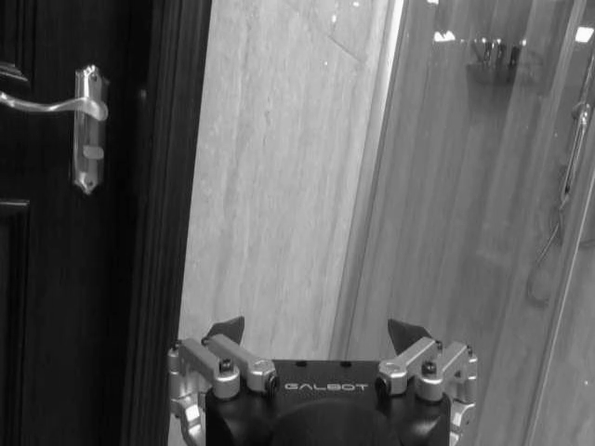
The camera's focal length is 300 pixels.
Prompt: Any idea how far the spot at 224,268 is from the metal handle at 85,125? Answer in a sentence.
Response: I'd say 271 millimeters.

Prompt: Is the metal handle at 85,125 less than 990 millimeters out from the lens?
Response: Yes

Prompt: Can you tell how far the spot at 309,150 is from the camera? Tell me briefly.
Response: Maybe 666 millimeters.

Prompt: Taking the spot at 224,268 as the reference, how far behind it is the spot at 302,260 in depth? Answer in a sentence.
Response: It's 153 millimeters deeper.

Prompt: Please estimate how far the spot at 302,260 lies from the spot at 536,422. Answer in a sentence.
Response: I get 534 millimeters.

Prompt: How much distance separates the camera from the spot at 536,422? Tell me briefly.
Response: Looks like 596 millimeters.

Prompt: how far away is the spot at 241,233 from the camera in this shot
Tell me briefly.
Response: About 578 millimeters.

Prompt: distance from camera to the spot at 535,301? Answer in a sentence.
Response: I'd say 590 millimeters.

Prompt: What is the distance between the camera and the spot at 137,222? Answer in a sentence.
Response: It's about 464 millimeters away.

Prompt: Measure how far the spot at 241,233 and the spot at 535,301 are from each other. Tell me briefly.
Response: Around 586 millimeters.

